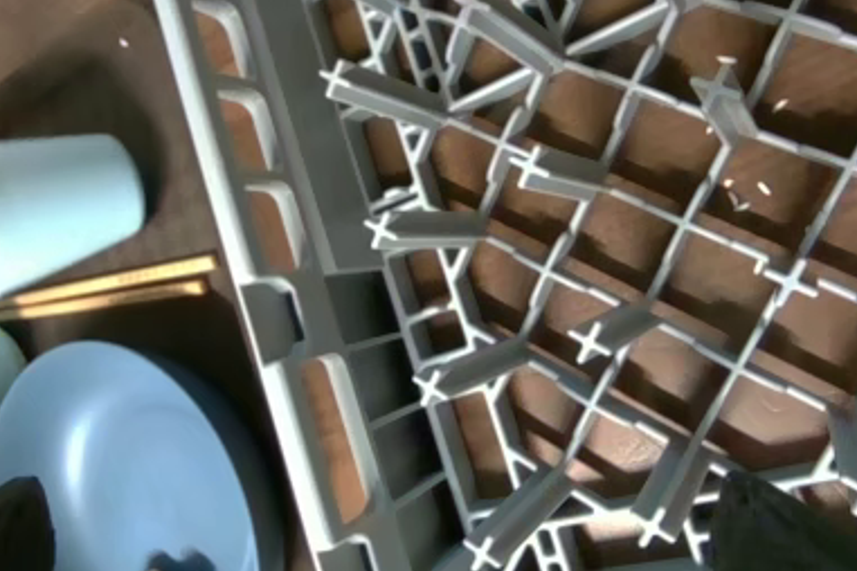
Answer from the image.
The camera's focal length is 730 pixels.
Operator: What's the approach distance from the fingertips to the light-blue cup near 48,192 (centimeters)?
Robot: ~27 cm.
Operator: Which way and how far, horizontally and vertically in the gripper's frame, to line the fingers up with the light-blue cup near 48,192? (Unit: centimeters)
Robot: Left 17 cm, down 4 cm.
